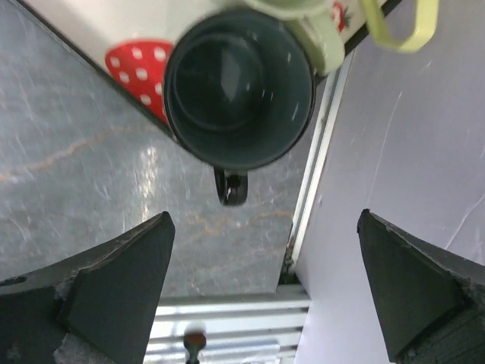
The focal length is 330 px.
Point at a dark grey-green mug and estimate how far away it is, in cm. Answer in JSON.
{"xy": [241, 90], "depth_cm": 24.6}
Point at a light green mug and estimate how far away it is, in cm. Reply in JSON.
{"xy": [305, 30], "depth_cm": 19.2}
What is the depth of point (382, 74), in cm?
29.5
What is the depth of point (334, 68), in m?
0.21
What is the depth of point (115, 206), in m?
0.28
